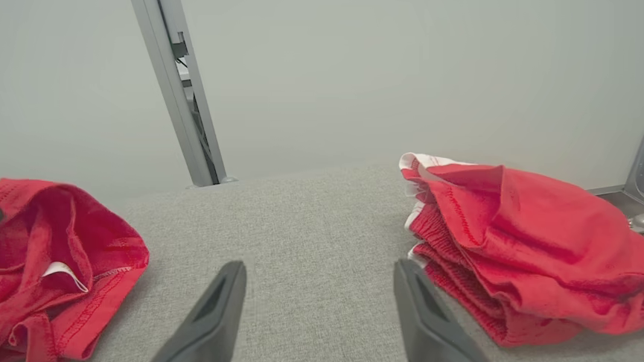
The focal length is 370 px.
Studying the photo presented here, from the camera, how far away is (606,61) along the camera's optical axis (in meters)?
0.77

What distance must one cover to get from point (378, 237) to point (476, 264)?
0.11 m

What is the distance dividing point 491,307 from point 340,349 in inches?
3.48

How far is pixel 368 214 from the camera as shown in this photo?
33.0 cm

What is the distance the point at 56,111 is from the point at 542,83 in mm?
907

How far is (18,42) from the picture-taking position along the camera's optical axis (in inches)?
23.22

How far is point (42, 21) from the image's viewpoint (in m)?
0.59

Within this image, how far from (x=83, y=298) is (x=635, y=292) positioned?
32.0cm

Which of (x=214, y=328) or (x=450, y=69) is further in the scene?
(x=450, y=69)

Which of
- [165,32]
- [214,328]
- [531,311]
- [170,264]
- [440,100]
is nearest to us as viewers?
[214,328]

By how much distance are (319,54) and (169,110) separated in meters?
0.28

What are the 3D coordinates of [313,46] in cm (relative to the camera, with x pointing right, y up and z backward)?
(-1.6, 22.8, -67.5)

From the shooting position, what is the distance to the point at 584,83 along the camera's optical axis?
0.78 m

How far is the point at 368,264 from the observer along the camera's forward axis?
0.27m

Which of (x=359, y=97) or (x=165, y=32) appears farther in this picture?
(x=359, y=97)

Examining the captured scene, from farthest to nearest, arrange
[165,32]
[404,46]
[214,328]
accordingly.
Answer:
[404,46] → [165,32] → [214,328]

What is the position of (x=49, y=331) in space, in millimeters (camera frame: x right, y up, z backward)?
(-157, -85, -194)

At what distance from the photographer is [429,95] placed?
746 millimetres

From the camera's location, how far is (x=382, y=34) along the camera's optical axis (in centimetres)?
68.5

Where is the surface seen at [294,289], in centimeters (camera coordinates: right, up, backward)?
(-2.0, -7.5, -24.6)

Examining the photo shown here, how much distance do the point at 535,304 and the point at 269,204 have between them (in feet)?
0.84

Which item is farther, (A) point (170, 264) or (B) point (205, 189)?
(B) point (205, 189)

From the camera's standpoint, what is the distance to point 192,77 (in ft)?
2.19
